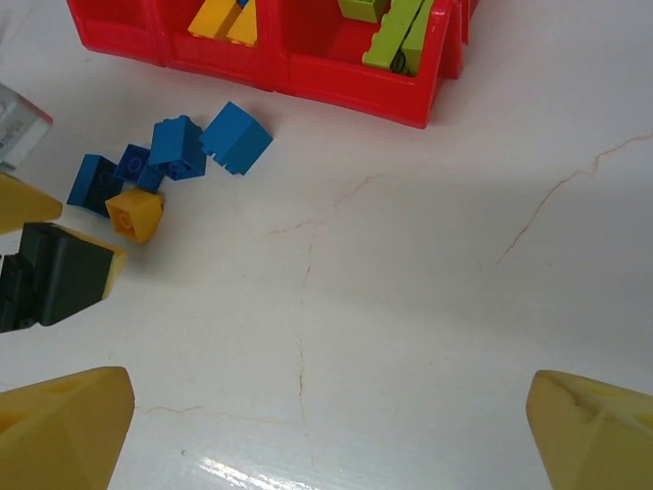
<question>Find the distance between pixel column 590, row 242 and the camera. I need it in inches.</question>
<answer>I'd say 8.9 inches.</answer>
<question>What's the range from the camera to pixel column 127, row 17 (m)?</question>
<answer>Roughly 0.400 meters.</answer>
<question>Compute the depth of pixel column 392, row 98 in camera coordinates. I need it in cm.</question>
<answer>Roughly 25.2 centimeters.</answer>
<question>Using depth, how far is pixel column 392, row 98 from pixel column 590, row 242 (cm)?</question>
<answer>It's about 14.4 centimeters.</answer>
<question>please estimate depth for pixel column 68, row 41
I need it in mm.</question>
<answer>Around 462 millimeters.</answer>
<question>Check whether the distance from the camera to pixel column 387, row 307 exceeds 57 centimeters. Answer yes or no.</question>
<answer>no</answer>
